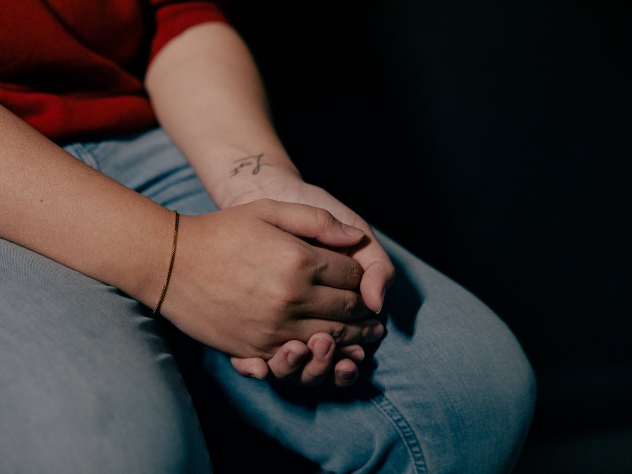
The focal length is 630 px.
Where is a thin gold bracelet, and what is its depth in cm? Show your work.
Pixel: (170, 263)
Edges: (156, 313), (178, 214)
Apparent size = √((178 - 156)² + (313 - 214)²) = 101 px
Actual size ≈ 6.0 cm
Depth = focal length · actual size / apparent size = 630 · 6.0 / 101 = 37.4 cm
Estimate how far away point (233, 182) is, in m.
0.449
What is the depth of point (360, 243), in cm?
41.5
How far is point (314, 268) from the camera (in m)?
0.375
